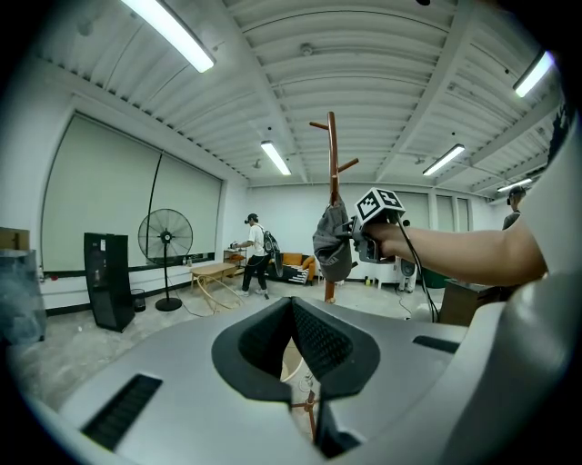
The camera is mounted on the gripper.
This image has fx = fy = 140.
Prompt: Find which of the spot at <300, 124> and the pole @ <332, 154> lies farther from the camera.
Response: I'd go with the spot at <300, 124>.

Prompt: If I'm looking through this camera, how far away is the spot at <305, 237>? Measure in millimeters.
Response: Roughly 4639 mm from the viewpoint.

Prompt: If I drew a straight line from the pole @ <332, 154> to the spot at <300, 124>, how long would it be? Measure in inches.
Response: It's about 96.9 in.

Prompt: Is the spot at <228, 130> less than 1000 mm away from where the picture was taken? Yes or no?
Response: No.

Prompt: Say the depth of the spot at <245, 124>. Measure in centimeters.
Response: Looks like 229.0 cm.

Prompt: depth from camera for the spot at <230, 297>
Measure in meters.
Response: That's 2.662 m.

